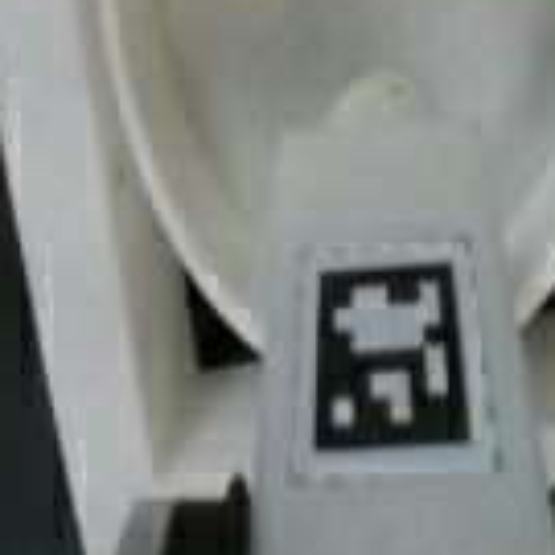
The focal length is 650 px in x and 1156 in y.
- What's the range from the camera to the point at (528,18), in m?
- approx. 0.134 m
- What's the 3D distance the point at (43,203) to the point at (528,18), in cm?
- approx. 10.5 cm
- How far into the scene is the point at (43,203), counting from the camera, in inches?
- approx. 5.5 in
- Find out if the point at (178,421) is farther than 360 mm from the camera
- no
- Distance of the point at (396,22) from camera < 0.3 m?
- yes
